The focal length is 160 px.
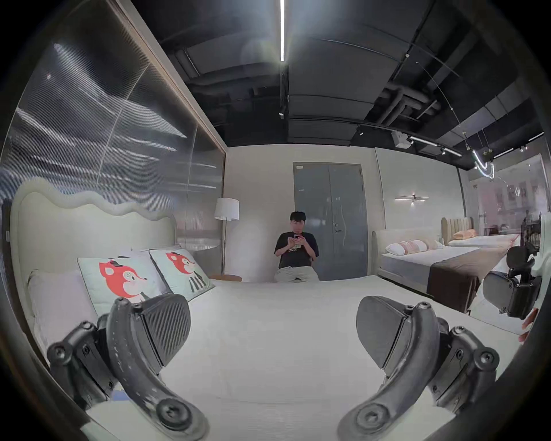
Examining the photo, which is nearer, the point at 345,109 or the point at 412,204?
the point at 345,109

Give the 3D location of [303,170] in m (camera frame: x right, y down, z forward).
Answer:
(0.532, -0.979, 3.079)

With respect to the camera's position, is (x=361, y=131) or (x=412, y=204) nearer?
(x=361, y=131)

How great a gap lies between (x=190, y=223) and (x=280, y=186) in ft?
5.842

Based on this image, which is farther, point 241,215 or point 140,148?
point 241,215

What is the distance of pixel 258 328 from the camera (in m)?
0.625

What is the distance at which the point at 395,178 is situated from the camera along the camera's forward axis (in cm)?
293.3

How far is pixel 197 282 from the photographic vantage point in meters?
1.002

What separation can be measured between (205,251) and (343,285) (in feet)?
6.282

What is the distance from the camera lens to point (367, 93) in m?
1.570

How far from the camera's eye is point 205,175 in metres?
2.341

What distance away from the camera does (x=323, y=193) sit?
3.018 meters

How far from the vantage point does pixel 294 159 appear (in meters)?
3.100

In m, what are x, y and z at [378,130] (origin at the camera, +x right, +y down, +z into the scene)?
(2.523, -2.205, 3.094)

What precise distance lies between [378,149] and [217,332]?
4.122 metres

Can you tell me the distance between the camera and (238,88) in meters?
2.296

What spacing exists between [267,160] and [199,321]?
301.3 cm

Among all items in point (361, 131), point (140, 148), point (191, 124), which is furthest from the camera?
point (361, 131)

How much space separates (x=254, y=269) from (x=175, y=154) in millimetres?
2249

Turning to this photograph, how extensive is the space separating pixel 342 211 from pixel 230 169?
93.20 inches

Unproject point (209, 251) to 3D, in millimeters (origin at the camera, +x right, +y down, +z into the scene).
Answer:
(-1026, 486, 2350)

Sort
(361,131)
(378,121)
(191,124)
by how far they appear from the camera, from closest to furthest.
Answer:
(191,124), (361,131), (378,121)

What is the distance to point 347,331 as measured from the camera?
1.802ft
